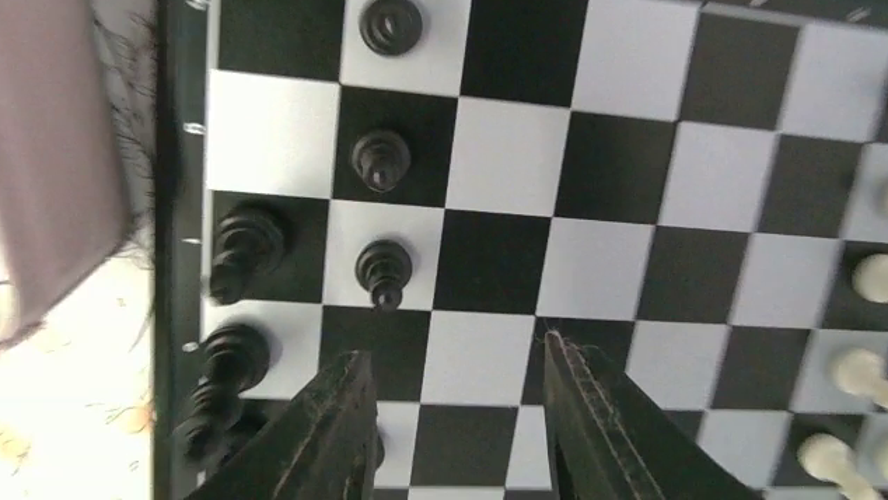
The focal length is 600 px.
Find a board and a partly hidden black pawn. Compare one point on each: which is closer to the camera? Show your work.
Board: at (633, 100), depth ≈ 16.9 cm
Partly hidden black pawn: at (390, 20), depth ≈ 14.8 cm
Comparison: 14.8 < 16.9
Answer: partly hidden black pawn
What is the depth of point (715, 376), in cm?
19.7
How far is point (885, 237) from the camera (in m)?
0.19
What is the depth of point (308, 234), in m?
0.17
